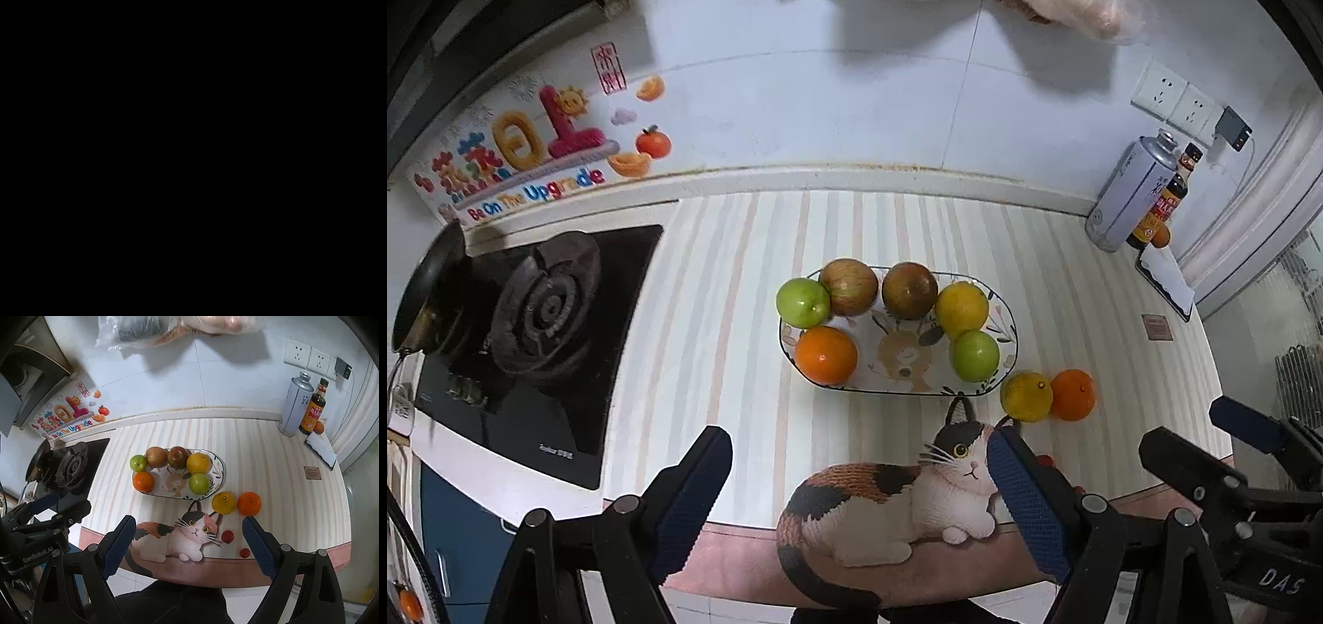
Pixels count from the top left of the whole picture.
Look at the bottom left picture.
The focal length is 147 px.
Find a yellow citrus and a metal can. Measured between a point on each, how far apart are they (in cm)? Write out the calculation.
Yellow citrus: pixel (223, 503), depth ~ 32.7 cm
Metal can: pixel (295, 406), depth ~ 32.0 cm
Gap in the image plane ~ 37.0 cm
Depth gap = 32.7 - 32.0 = 0.7 cm
Total distance = sqrt(gap in the image plane**2 + depth gap**2) = sqrt(37.0**2 + 0.7**2) = 37.0 cm
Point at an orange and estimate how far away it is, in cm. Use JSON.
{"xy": [249, 503], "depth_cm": 32.2}
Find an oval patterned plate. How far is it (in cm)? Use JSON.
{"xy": [220, 470], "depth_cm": 39.9}
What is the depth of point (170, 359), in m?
0.33
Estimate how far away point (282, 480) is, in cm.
37.2
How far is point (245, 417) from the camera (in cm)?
50.0
